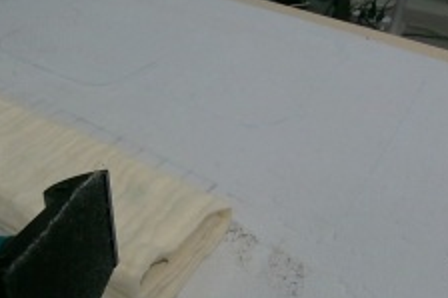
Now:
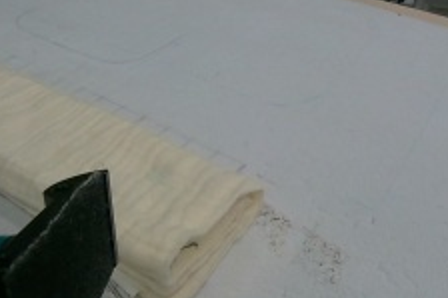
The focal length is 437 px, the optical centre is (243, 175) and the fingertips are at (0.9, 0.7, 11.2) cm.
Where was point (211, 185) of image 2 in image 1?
[181, 203]
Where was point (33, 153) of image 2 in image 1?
[12, 173]
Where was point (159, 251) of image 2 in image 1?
[129, 267]
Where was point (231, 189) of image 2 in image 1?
[200, 207]
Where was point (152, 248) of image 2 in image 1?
[123, 264]
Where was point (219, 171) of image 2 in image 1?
[190, 190]
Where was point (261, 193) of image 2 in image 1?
[229, 211]
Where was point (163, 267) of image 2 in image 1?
[133, 282]
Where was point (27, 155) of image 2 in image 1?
[6, 175]
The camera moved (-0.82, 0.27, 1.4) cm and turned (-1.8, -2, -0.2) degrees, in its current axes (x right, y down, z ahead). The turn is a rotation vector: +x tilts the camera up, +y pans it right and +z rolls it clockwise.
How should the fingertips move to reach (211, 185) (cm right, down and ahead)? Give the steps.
Same point in image 1: (181, 203)
Lens distortion: small
Without the rotation = (181, 203) rotated by (1.8, 2, 0.2) degrees = (197, 189)
Shift in x = 197 - 211 = -14 px
Pixels from centre = 197 - 243 = -46 px
Depth = (focal length * move right - pixels from centre * move ahead) / shift = (437 * (-0.82) - (-46) * 1.4) / (-14) = (-358.34 - (-64.4)) / (-14) = -293.94 / (-14) = 21.0 cm
Right of the camera = (x - centre x) * depth / focal length = (211 - 243) * 21.0 / 437 = -1.5 cm
Down from the camera = (y - centre y) * depth / focal length = (185 - 175) * 21.0 / 437 = 0.5 cm
Offset = (right, down, depth) - fingertips = (-1.5, 0.5, 21.0) - (0.9, 0.7, 11.2) = (-2.4, -0.2, 9.8) cm
Between the fingers? no
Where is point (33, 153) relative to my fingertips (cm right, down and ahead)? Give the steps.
Same point in image 1: (12, 173)
Lens distortion: small
Without the rotation = (12, 173) rotated by (1.8, 2, 0.2) degrees = (31, 159)
Shift in y = 159 - 153 = 6 px, too small to triangulate
Estimated depth: about 21.4 cm
Right of the camera = (x - centre x) * depth / focal length = (33 - 243) * 21.4 / 437 = -10.3 cm
Down from the camera = (y - centre y) * depth / focal length = (153 - 175) * 21.4 / 437 = -1.1 cm
Offset = (right, down, depth) - fingertips = (-10.3, -1.1, 21.4) - (0.9, 0.7, 11.2) = (-11.2, -1.8, 10.2) cm
Between the fingers? no
